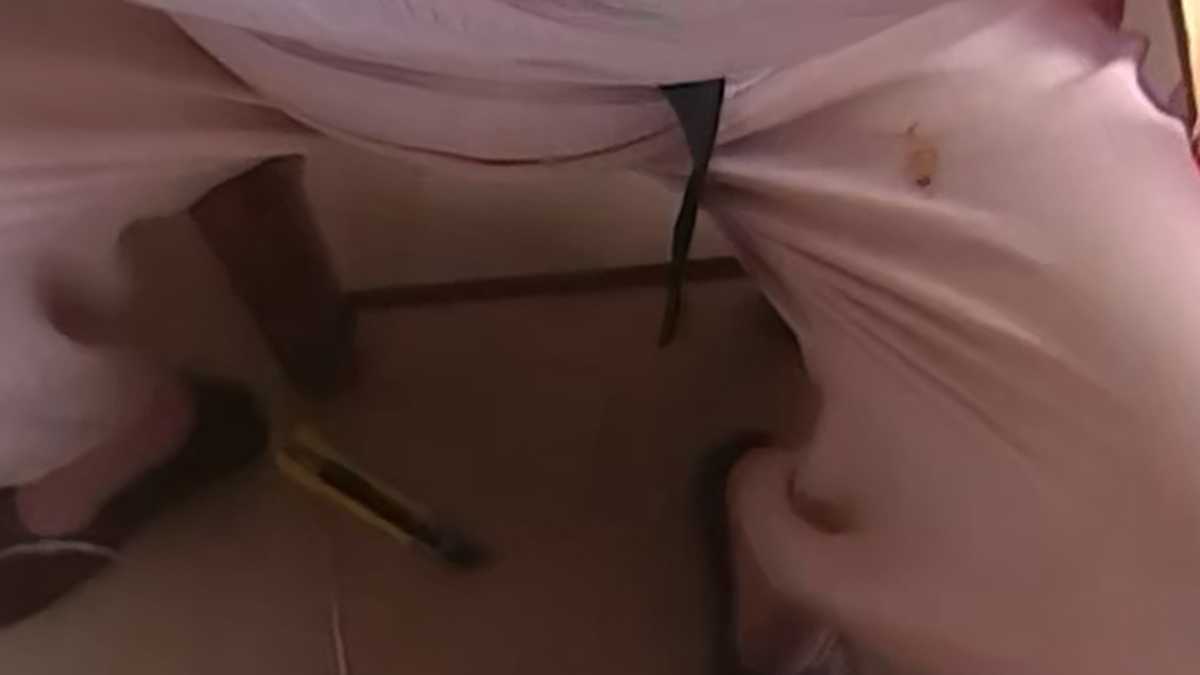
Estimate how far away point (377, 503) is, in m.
0.818
